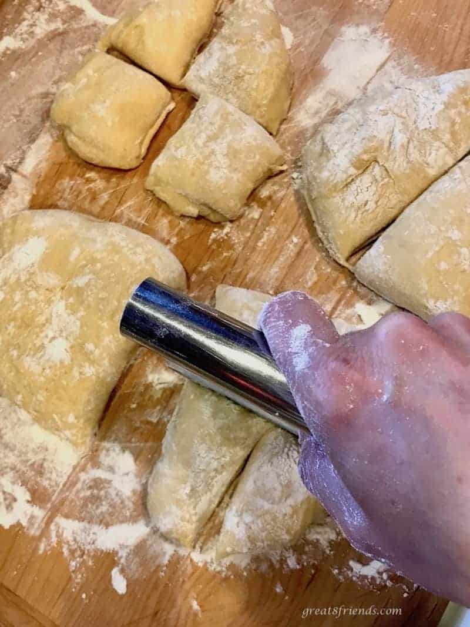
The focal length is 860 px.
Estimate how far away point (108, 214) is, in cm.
42.7
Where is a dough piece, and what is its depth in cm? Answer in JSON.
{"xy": [204, 445], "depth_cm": 37.4}
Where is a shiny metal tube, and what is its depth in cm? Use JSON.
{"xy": [210, 352], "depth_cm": 35.3}
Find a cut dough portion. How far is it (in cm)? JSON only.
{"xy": [219, 462], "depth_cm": 37.5}
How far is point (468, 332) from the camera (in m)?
0.288
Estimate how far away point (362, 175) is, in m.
0.394
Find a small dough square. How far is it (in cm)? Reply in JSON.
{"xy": [214, 162], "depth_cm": 39.9}
